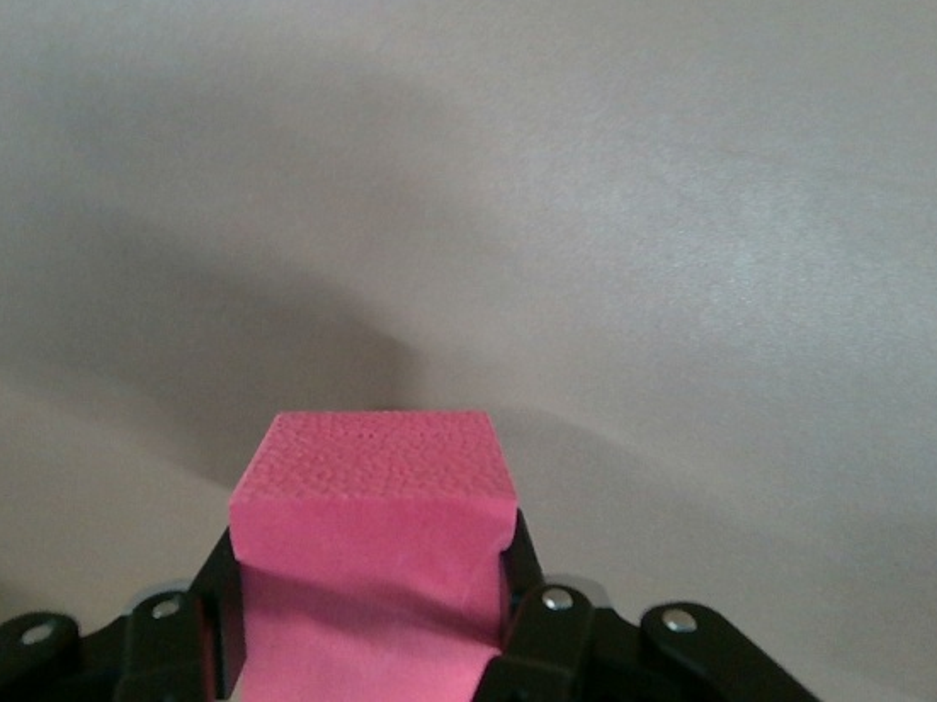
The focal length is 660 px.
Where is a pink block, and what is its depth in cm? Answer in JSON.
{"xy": [371, 519], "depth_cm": 13.0}
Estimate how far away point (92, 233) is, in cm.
22.7
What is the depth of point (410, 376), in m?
0.232
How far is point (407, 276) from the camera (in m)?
0.225
